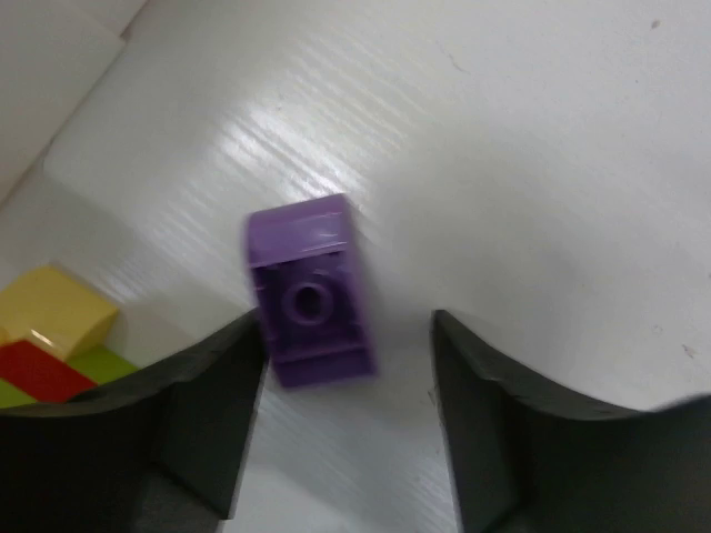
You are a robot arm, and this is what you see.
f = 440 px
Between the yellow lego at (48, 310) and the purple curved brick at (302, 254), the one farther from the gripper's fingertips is the yellow lego.
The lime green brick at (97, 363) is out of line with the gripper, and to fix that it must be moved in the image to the right.
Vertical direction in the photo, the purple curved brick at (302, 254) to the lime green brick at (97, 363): down.
